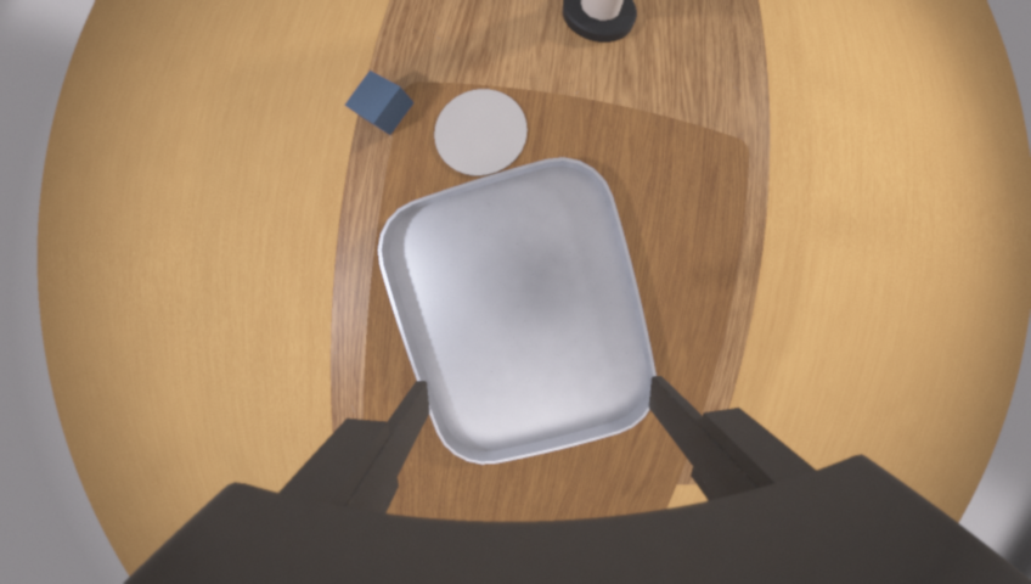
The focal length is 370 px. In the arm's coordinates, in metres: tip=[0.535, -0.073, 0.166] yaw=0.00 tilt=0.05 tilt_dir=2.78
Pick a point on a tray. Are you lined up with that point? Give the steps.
Tray: at (520, 310)
Going straight down, the gripper lands at: (538, 314)
Offset right in the image ~ -0.018 m
Offset up in the image ~ 0.003 m
Image right, in the arm's axes = (cos(yaw), sin(yaw)) = (cos(0.00), sin(0.00)) = (1.000, 0.000)
Image up, in the arm's axes = (-sin(yaw), cos(yaw)) = (0.000, 1.000)
Move = offset right * image right + offset up * image up = -0.018 * (1.000, 0.000) + 0.003 * (0.000, 1.000) = (-0.018, 0.003) m
Goal = tip + move = (0.535, -0.073) + (-0.018, 0.003) = (0.517, -0.070) m
Distance to move = sqrt((-0.018)**2 + 0.003**2) = 0.018 m
Lined up (within 0.02 m)? 0.018 < 0.02, so yes
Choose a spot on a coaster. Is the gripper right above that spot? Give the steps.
Coaster: at (480, 132)
Going straight down, the gripper lands at: (538, 314)
Offset right in the image ~ -0.060 m
Offset up in the image ~ 0.200 m
Image right, in the arm's axes = (cos(yaw), sin(yaw)) = (cos(0.00), sin(0.00)) = (1.000, 0.000)
Image up, in the arm's axes = (-sin(yaw), cos(yaw)) = (0.000, 1.000)
Move = offset right * image right + offset up * image up = -0.060 * (1.000, 0.000) + 0.200 * (0.000, 1.000) = (-0.060, 0.200) m
Goal = tip + move = (0.535, -0.073) + (-0.060, 0.200) = (0.475, 0.127) m
Distance to move = sqrt((-0.060)**2 + 0.200**2) = 0.209 m
Lined up (within 0.02 m)? 0.209 >= 0.02, so no
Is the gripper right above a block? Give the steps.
Block: at (379, 102)
Going straight down, the gripper lands at: (538, 314)
Offset right in the image ~ -0.162 m
Offset up in the image ~ 0.230 m
Image right, in the arm's axes = (cos(yaw), sin(yaw)) = (cos(0.00), sin(0.00)) = (1.000, 0.000)
Image up, in the arm's axes = (-sin(yaw), cos(yaw)) = (0.000, 1.000)
Move = offset right * image right + offset up * image up = -0.162 * (1.000, 0.000) + 0.230 * (0.000, 1.000) = (-0.162, 0.230) m
Goal = tip + move = (0.535, -0.073) + (-0.162, 0.230) = (0.373, 0.157) m
Distance to move = sqrt((-0.162)**2 + 0.230**2) = 0.281 m
Lined up (within 0.02 m)? 0.281 >= 0.02, so no
